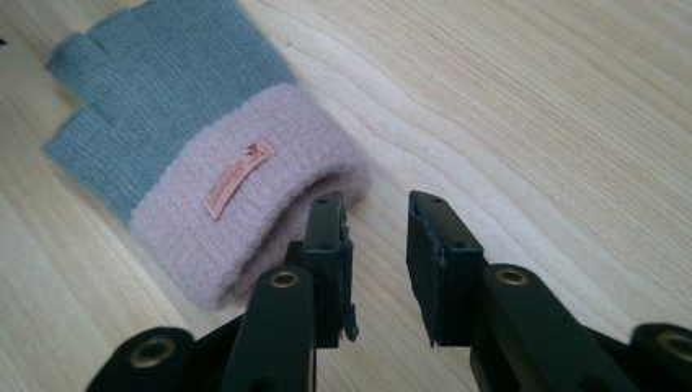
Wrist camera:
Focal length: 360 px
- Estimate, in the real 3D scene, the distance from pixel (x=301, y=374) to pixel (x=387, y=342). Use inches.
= 4.1
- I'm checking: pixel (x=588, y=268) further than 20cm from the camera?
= no
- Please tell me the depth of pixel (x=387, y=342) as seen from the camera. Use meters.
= 0.142
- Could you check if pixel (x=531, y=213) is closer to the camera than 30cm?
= yes
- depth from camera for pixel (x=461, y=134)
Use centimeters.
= 17.0
